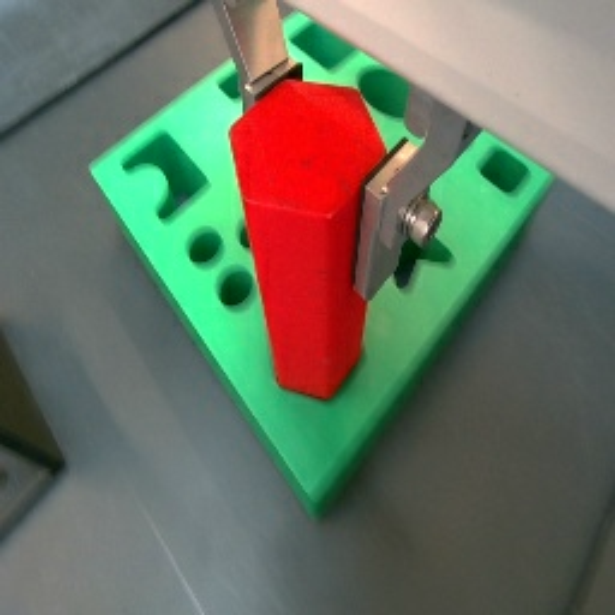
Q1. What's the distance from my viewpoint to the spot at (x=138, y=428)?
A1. Estimated at 9.2 inches.

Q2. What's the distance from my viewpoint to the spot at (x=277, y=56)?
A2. Estimated at 5.4 inches.

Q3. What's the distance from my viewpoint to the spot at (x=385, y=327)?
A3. Estimated at 7.9 inches.

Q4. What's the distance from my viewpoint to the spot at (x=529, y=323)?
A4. Estimated at 9.9 inches.

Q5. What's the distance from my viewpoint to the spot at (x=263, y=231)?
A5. Estimated at 4.7 inches.

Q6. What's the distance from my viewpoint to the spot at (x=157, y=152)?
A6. Estimated at 10.8 inches.

